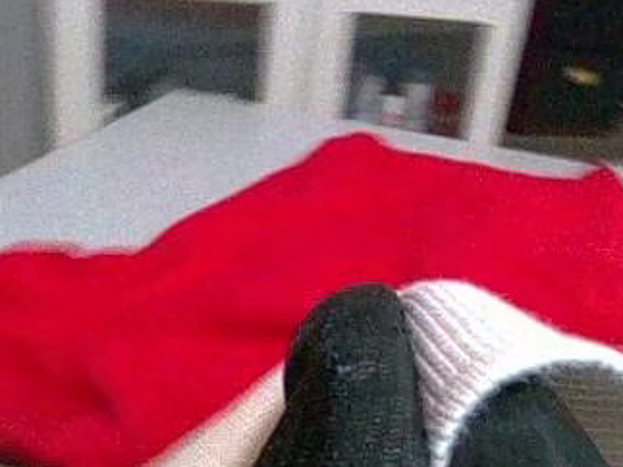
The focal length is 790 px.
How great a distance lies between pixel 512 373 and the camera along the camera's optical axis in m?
0.069

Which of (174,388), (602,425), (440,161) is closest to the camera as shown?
(602,425)

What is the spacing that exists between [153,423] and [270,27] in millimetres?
893

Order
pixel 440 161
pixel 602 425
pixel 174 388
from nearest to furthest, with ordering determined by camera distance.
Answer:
pixel 602 425, pixel 174 388, pixel 440 161

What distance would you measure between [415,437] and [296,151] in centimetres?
77.7

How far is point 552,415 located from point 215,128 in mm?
833

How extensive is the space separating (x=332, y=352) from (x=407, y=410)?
0.42 inches

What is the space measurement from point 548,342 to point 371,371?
0.059 ft

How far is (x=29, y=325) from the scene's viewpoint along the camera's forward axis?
420 millimetres

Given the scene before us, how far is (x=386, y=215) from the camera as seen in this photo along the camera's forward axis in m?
0.661

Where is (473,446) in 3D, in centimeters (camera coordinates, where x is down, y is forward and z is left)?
(1.8, 6.5, -1.4)

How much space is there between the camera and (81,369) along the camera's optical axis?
391 millimetres

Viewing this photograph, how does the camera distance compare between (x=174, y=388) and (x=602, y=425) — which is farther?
(x=174, y=388)

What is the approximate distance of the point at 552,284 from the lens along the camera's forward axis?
1.860ft

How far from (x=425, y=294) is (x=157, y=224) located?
1.722 ft

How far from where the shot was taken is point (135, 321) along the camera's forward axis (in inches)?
17.24

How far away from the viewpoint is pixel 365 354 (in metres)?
0.074

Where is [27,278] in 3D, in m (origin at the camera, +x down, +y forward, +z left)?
(0.027, 0.453, 0.163)

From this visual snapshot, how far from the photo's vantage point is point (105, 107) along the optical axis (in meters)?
1.138

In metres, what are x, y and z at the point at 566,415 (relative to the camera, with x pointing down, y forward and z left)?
(0.017, 0.069, -0.023)

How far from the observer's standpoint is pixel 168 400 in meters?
0.374

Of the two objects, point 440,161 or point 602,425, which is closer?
point 602,425
